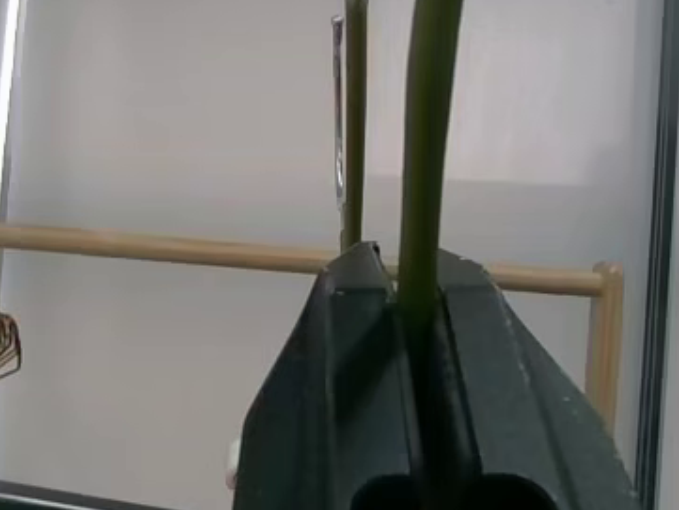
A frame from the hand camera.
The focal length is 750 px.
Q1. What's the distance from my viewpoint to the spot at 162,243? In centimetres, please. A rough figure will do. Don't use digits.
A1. Seventy-nine centimetres

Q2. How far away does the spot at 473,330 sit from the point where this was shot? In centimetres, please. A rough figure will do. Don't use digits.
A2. Seven centimetres

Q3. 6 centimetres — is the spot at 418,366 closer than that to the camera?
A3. No

